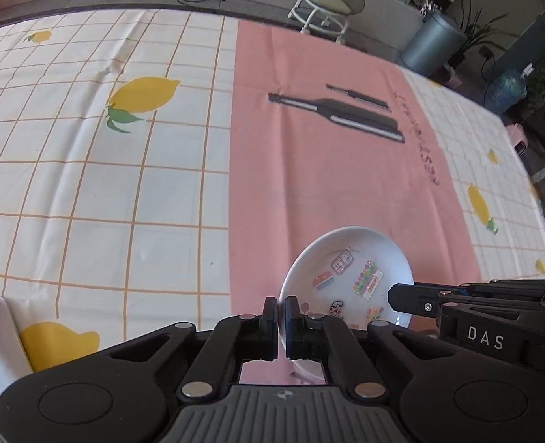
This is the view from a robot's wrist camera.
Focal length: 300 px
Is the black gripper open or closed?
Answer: The gripper is closed or very nearly closed.
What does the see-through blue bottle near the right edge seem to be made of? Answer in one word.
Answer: plastic
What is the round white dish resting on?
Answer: the pink strip of the tablecloth
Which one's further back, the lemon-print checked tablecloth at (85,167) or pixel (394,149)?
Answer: Pixel (394,149).
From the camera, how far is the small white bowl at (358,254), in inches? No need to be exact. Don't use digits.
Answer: Seven inches.
